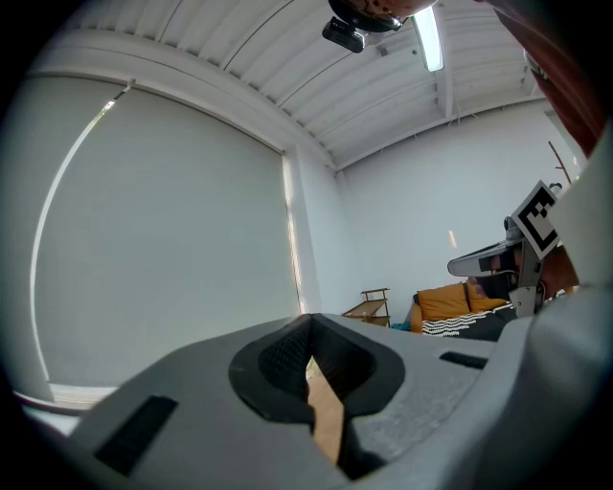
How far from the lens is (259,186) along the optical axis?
1.218m

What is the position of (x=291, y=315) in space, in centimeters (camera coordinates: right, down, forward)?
(-13.8, 61.3, 113.1)

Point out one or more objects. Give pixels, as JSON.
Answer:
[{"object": "table", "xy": [325, 420]}]

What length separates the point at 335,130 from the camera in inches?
66.81

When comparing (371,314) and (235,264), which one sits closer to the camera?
(235,264)

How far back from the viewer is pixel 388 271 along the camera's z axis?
175.1 centimetres

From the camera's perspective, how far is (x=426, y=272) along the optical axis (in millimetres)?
1451

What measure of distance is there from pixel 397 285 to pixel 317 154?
2.106 meters

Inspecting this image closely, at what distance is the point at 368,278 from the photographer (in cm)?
190.0

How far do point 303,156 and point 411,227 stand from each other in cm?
162.8

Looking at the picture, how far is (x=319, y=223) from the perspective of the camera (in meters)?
1.437

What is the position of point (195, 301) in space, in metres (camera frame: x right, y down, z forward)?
(-0.603, 0.320, 0.628)

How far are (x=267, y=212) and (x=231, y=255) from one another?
51.1 centimetres

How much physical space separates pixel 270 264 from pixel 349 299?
97.6 cm

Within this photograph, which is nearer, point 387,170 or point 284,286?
point 284,286

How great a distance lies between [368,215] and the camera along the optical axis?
1993 millimetres

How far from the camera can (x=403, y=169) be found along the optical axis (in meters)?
1.702

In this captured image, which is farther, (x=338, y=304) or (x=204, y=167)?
(x=338, y=304)
